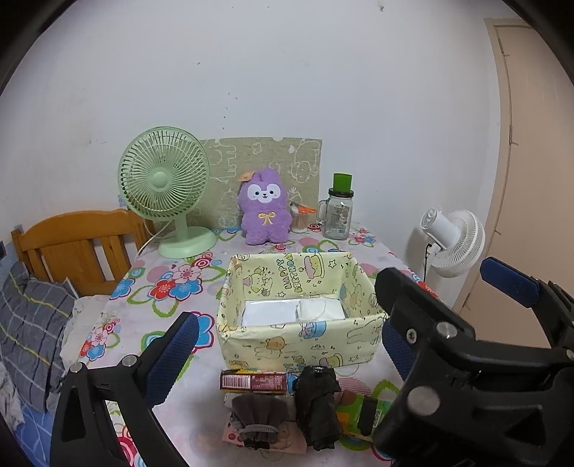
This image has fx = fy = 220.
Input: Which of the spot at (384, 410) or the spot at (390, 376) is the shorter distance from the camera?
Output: The spot at (384, 410)
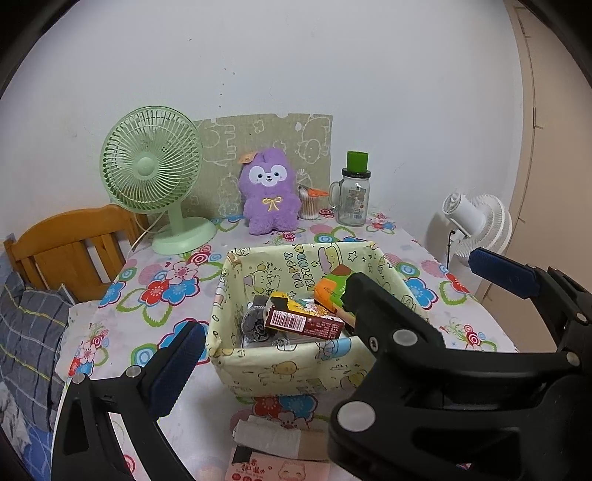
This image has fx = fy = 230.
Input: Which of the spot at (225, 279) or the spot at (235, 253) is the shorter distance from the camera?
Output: The spot at (225, 279)
